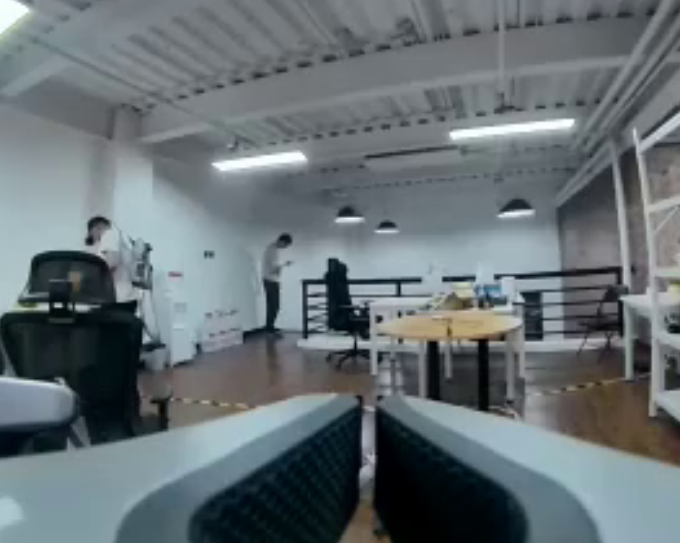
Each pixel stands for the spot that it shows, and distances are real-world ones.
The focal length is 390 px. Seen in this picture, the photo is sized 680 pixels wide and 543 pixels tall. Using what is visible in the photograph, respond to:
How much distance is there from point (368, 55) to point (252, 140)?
2230 millimetres

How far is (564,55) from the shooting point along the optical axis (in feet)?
7.69

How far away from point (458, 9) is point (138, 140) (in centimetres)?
359.5

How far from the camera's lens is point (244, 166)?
4502 millimetres

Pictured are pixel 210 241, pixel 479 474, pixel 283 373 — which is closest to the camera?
pixel 479 474

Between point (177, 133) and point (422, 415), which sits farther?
point (177, 133)

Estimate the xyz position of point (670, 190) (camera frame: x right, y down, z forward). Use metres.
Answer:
(2.355, -0.503, 2.183)

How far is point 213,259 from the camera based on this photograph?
4.76 metres

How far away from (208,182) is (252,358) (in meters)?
2.31

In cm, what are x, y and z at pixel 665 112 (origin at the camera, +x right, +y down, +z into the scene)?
(266.8, -121.6, 238.5)

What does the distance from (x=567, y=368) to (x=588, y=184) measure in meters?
2.02

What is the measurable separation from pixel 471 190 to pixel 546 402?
249.2 centimetres

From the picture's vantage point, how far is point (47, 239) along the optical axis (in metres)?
3.44

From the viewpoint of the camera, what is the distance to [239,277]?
4771 millimetres

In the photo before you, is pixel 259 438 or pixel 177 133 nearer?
pixel 259 438

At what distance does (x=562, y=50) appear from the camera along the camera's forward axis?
2.35m

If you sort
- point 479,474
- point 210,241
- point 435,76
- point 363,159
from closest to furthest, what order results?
point 479,474
point 435,76
point 363,159
point 210,241

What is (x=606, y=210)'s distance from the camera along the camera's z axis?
3.40 metres

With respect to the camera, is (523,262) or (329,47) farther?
(523,262)

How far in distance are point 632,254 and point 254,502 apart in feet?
13.70

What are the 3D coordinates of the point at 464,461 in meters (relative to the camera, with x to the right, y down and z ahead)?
(0.025, 0.040, 0.075)

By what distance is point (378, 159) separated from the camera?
428.8cm

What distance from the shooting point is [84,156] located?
365.9 cm
